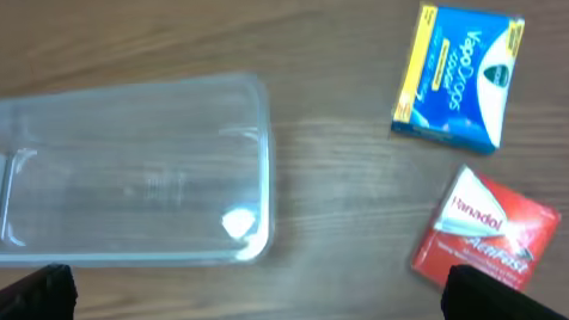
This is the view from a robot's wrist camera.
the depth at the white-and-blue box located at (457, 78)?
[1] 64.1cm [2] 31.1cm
2
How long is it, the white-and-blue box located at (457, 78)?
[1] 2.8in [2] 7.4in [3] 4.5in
3
